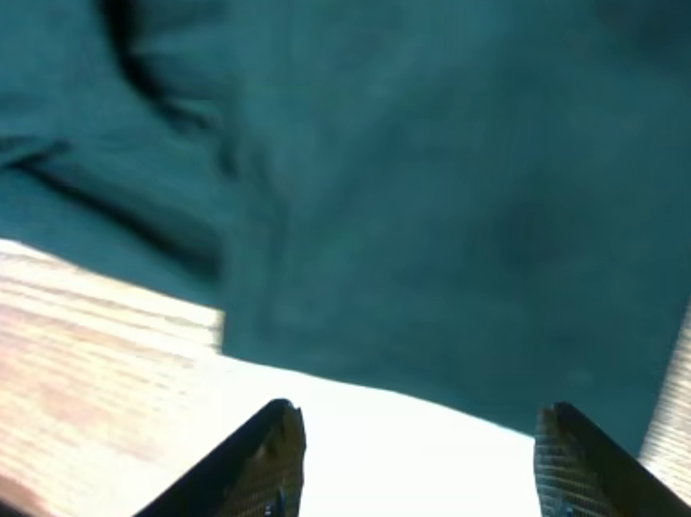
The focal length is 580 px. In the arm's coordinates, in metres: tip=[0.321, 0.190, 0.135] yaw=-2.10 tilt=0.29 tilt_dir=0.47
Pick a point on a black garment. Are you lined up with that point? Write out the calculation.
Black garment: pixel (364, 117)
Spot straight below the gripper: (508, 213)
Offset right in the picture: about -0.060 m
Offset up in the picture: about 0.035 m
Picture right, in the arm's axes = (cos(yaw), sin(yaw)) = (cos(-2.10), sin(-2.10)) = (-0.505, -0.863)
Picture up, in the arm's axes = (-sin(yaw), cos(yaw)) = (0.863, -0.505)
Move = offset right * picture right + offset up * picture up = -0.060 * (-0.505, -0.863) + 0.035 * (0.863, -0.505) = (0.061, 0.034) m
Goal = tip + move = (0.321, 0.190) + (0.061, 0.034) = (0.382, 0.224) m
Length of the move = sqrt(0.061^2 + 0.034^2) = 0.070 m
Lined up (within 0.02 m)? 0.070 >= 0.02, so no
